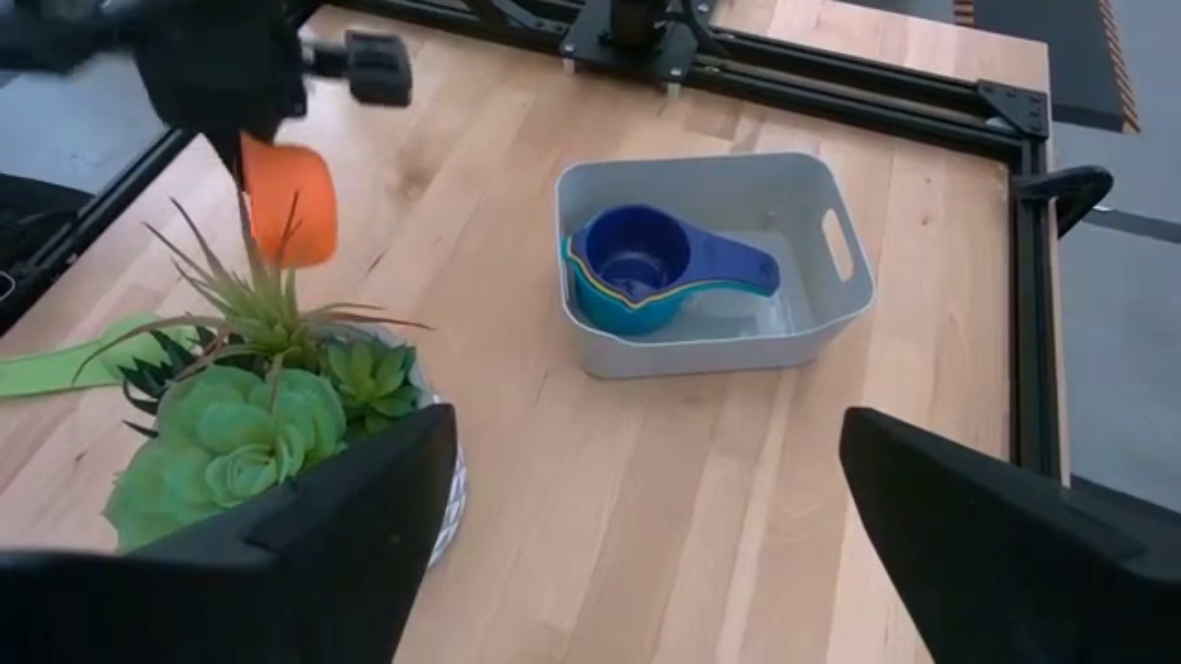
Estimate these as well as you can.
Operator: Point to any basket, then give the depth in cm.
Robot: (811,203), 45.1cm
Operator: At which pixel can you see a purple cup, and how far away, in cm?
Robot: (644,249), 44.3cm
